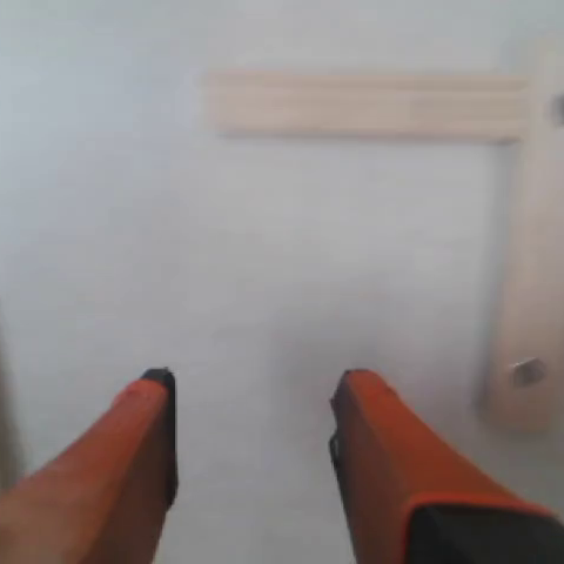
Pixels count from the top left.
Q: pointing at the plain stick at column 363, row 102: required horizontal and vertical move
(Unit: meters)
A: 0.028 right and 0.057 up
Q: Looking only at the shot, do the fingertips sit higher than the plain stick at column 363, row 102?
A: no
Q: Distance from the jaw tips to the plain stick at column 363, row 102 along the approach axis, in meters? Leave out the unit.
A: 0.055
